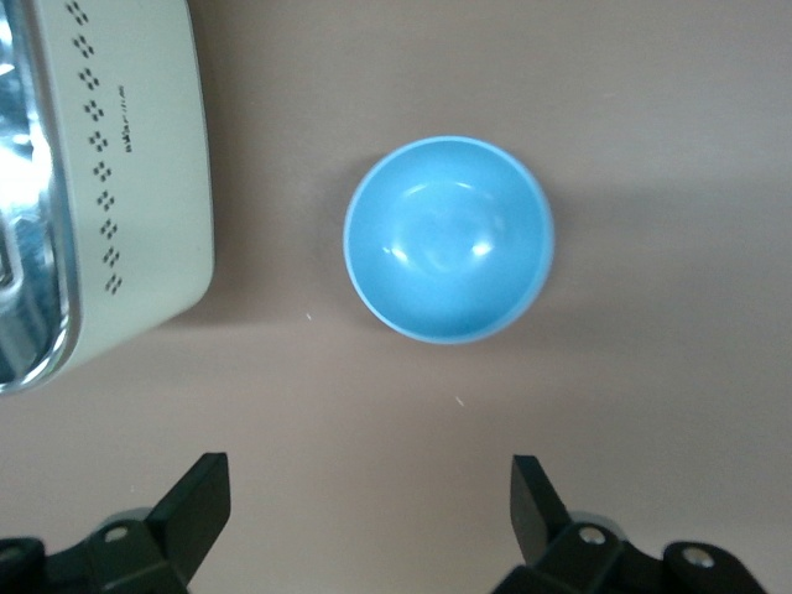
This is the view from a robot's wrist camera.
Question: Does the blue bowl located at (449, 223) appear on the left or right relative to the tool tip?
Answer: right

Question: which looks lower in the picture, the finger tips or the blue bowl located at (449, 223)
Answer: The finger tips

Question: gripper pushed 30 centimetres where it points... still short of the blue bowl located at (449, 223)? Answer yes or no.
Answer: No

